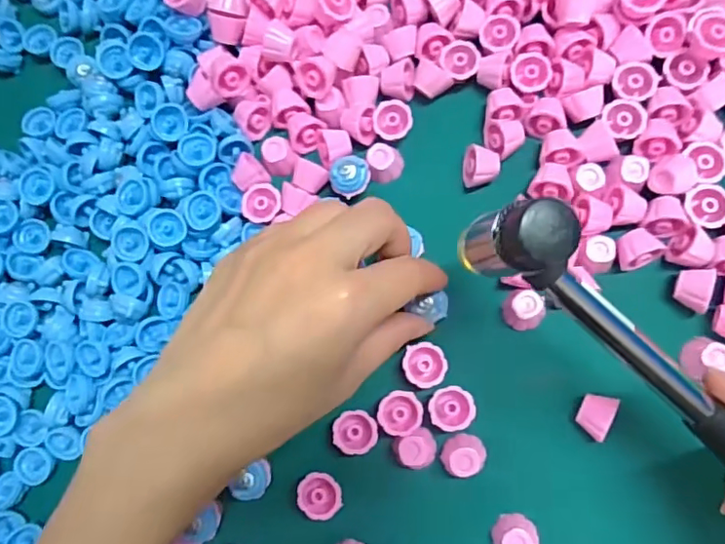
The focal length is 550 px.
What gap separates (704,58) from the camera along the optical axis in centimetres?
27.1

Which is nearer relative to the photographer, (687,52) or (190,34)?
(687,52)

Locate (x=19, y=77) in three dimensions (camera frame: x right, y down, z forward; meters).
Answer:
(-0.204, -0.116, 0.330)

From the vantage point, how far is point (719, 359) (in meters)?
0.250

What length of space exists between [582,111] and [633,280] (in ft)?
0.288

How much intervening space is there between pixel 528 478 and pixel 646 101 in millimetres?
193

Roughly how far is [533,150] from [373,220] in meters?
0.117

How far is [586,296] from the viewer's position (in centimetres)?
19.7

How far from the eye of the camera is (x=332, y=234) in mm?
203

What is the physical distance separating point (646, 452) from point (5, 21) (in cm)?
41.6

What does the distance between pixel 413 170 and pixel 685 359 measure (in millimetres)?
161

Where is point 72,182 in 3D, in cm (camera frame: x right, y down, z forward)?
(-15.8, -4.9, 30.2)

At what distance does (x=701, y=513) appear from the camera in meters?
0.245

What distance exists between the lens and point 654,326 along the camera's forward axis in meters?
0.273

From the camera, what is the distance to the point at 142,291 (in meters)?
0.286

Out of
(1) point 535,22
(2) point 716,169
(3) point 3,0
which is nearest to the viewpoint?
(2) point 716,169

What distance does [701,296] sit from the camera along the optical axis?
0.253 m

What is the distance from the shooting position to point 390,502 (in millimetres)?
269

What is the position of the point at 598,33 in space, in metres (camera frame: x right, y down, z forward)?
(0.119, -0.120, 0.279)

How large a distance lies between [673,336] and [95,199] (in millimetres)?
306

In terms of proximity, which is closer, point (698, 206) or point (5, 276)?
point (698, 206)

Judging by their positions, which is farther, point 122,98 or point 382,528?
point 122,98

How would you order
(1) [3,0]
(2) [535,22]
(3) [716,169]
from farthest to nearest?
1. (1) [3,0]
2. (2) [535,22]
3. (3) [716,169]
